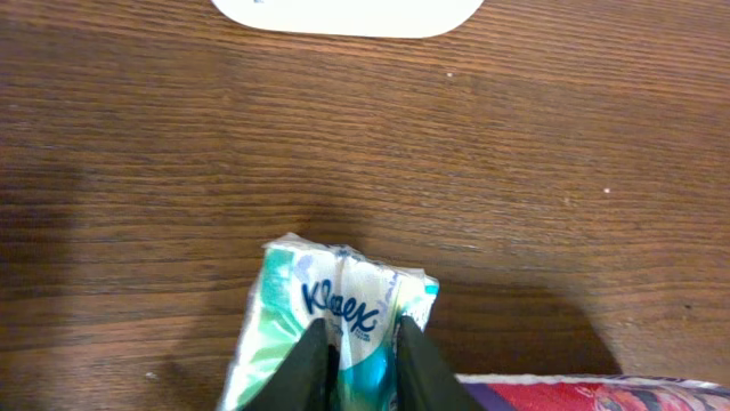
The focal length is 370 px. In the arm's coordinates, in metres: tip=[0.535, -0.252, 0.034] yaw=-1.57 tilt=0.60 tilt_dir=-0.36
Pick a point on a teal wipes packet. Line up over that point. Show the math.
Teal wipes packet: at (321, 281)
Spot straight below the gripper: (363, 337)
Error right in the image ≈ -0.011 m
Error up in the image ≈ 0.014 m
Image right, in the arm's axes = (cos(yaw), sin(yaw)) = (cos(-1.57), sin(-1.57)) = (0.001, -1.000)
Image up, in the arm's axes = (-sin(yaw), cos(yaw)) = (1.000, 0.001)
Move = error right × image right + error up × image up = -0.011 × (0.001, -1.000) + 0.014 × (1.000, 0.001) = (0.014, 0.011) m
New position = tip + move = (0.535, -0.252) + (0.014, 0.011) = (0.549, -0.241) m
Length of the move = √(0.014² + 0.011²) = 0.018 m
Lined up already (within 0.02 m)? 0.018 < 0.02, so yes
